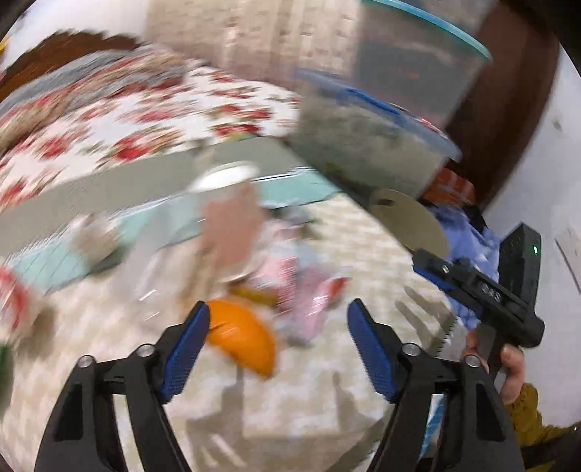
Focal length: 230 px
How far from the camera would you say the spot at pixel (x=263, y=353) is? Tell me briefly.
Answer: The spot at pixel (x=263, y=353) sits about 0.162 m away.
1 m — is the spot at pixel (x=439, y=159) closer than that to the camera? (yes/no)
Answer: Yes
Range to the spot at pixel (x=423, y=84)? Tell me briefly.
Answer: It's about 0.410 m away.
Is the spot at pixel (x=426, y=260) farther from the camera than the spot at pixel (x=272, y=132)? (yes/no)
Answer: No
Say the depth of the spot at pixel (x=278, y=85). Tell me briefly.
Answer: 1.175 m.
